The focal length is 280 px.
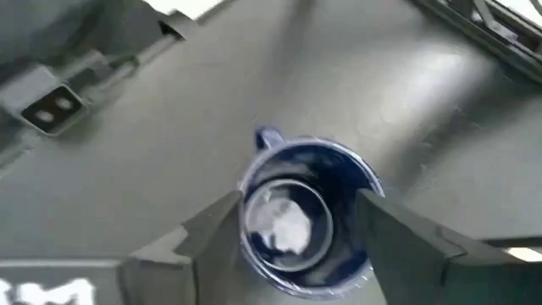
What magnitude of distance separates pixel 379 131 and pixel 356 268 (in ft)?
0.57

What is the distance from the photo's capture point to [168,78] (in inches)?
11.44

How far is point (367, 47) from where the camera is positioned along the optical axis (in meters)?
0.34

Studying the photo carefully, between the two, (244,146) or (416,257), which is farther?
(244,146)

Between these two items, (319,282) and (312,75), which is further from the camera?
(312,75)

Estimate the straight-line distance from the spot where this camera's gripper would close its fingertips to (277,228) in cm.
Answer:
15.3

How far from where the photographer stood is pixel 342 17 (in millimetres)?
349

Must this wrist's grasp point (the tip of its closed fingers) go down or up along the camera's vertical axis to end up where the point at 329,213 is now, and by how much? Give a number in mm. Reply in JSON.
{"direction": "down", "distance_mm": 37}

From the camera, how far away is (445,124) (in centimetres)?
31.4

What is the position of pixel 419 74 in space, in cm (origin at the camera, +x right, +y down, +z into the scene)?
(17.9, -9.6, 33.3)

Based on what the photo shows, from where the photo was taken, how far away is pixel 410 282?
71 mm

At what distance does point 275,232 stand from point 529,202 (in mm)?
278

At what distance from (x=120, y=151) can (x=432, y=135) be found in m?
0.33

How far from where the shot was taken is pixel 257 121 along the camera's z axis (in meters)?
0.29

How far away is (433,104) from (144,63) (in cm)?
32.9

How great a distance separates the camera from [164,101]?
0.28 m

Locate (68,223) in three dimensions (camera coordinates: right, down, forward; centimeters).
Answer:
(-17.6, 6.0, 23.5)

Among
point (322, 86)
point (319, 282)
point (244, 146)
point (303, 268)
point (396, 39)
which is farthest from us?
point (396, 39)

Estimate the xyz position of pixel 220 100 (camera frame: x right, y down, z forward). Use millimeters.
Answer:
(-55, -56, 290)

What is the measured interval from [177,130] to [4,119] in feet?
0.52

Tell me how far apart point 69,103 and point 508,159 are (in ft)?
1.49

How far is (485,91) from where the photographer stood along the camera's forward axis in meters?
0.34

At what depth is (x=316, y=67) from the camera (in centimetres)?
31.8

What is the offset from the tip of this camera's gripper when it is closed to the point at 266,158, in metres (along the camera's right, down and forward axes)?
(-0.015, -0.016, 0.072)

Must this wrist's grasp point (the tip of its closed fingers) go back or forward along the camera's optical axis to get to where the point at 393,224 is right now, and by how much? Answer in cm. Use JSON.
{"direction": "back", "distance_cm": 3.1}

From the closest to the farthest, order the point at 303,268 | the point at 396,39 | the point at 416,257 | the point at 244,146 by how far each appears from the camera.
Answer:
the point at 416,257, the point at 303,268, the point at 244,146, the point at 396,39

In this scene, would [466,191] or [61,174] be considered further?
[466,191]
